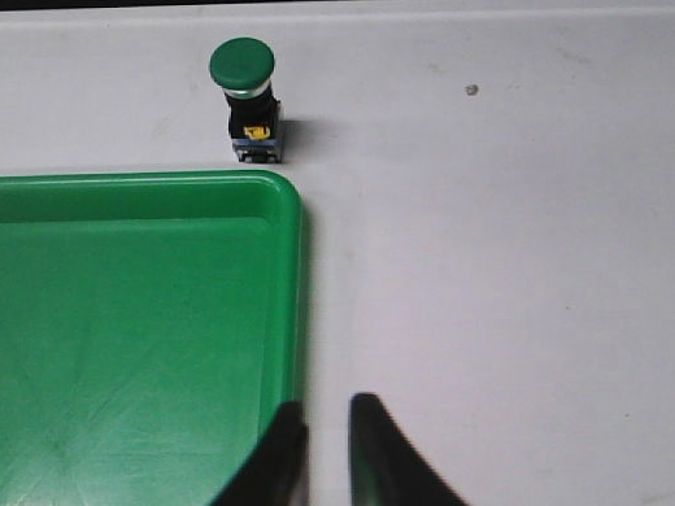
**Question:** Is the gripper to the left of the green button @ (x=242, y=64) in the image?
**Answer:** no

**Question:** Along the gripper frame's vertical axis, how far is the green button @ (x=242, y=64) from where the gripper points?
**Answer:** 55mm up

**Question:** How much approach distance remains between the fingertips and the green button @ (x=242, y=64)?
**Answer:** ~290mm

